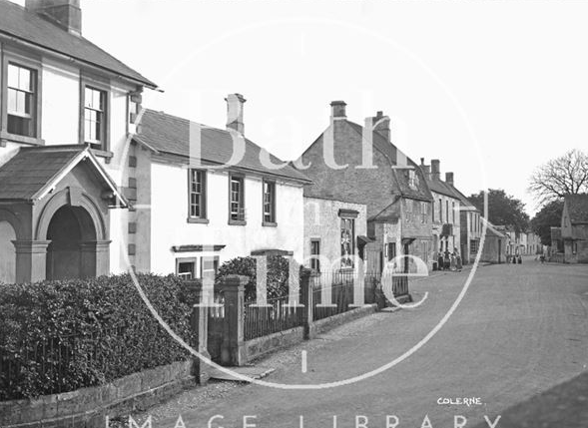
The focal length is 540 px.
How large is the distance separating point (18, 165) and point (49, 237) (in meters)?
1.65

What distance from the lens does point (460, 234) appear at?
38.6 feet

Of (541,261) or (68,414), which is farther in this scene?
(541,261)

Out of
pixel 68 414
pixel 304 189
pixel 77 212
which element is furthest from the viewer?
pixel 304 189

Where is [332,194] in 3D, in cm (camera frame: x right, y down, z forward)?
(195, -100, 2715)

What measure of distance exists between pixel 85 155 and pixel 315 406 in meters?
4.92

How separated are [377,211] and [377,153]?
2880 millimetres

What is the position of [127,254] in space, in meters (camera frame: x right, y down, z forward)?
(-3.07, 0.75, 10.04)

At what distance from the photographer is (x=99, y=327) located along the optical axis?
265 inches

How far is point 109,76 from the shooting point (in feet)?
28.8

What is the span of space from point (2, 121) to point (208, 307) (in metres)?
4.12

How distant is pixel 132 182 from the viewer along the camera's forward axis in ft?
34.3

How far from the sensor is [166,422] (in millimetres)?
6547

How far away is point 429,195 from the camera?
20.4 m

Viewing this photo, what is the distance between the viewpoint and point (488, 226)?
8076 millimetres

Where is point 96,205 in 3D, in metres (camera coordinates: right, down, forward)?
(-3.17, -0.14, 8.76)

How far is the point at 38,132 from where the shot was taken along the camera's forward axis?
308 inches

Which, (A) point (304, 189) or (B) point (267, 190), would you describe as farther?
(A) point (304, 189)

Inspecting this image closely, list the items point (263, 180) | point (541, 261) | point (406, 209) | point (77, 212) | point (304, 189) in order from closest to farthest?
point (77, 212)
point (541, 261)
point (263, 180)
point (304, 189)
point (406, 209)

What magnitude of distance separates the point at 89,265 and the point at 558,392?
692 centimetres

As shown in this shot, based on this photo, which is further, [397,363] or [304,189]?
[304,189]

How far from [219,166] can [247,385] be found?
6651 mm

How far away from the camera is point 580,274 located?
8.44 metres
